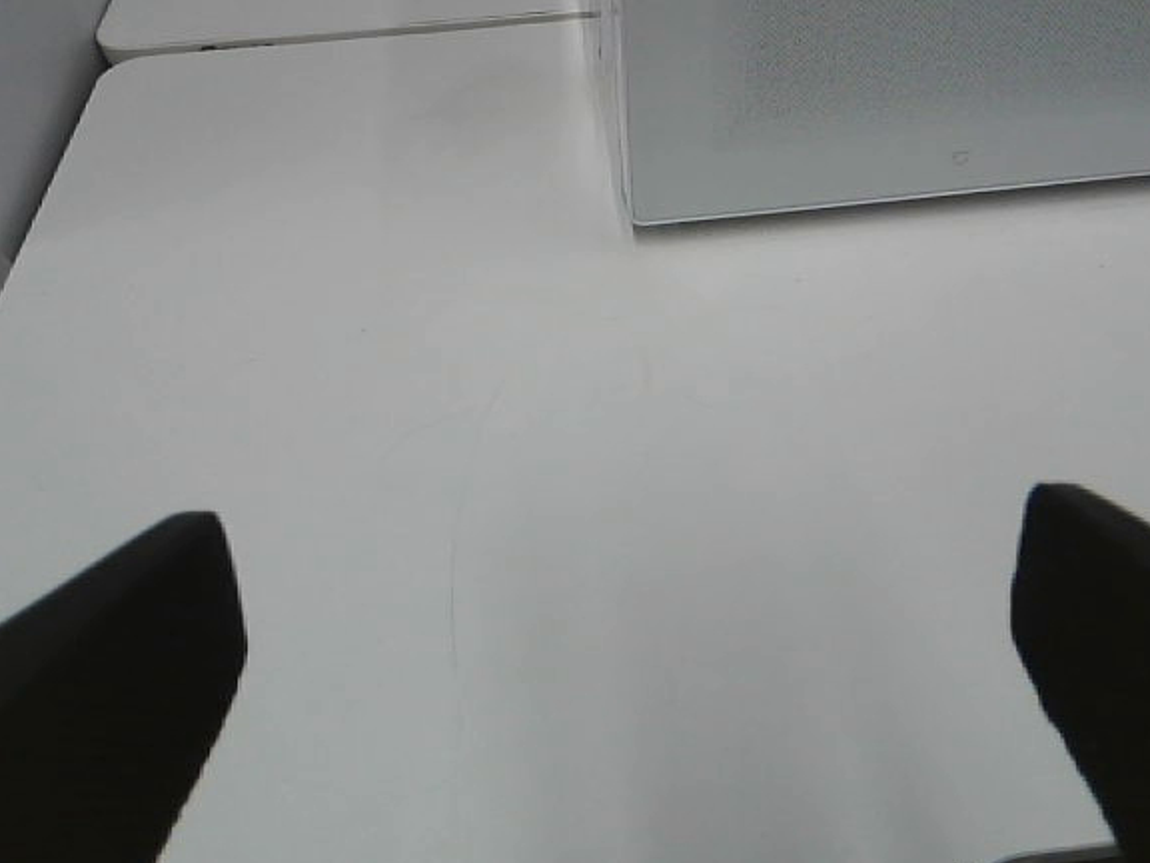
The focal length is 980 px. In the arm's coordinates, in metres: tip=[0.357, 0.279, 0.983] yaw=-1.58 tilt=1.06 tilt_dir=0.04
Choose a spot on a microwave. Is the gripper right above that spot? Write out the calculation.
Microwave: at (789, 70)
Where the gripper would land: below the image
Gap right in the image ≈ 0.068 m
Gap up in the image ≈ 0.352 m
Image right, in the arm's axes = (cos(yaw), sin(yaw)) = (cos(-1.58), sin(-1.58)) = (-0.009, -1.000)
Image up, in the arm's axes = (-sin(yaw), cos(yaw)) = (1.000, -0.009)
Move = gap right × image right + gap up × image up = 0.068 × (-0.009, -1.000) + 0.352 × (1.000, -0.009) = (0.351, -0.071) m
New position = tip + move = (0.357, 0.279) + (0.351, -0.071) = (0.708, 0.208) m
Distance to move = √(0.351² + (-0.071)²) = 0.358 m
Lined up (within 0.02 m)? 0.358 ≥ 0.02, so no
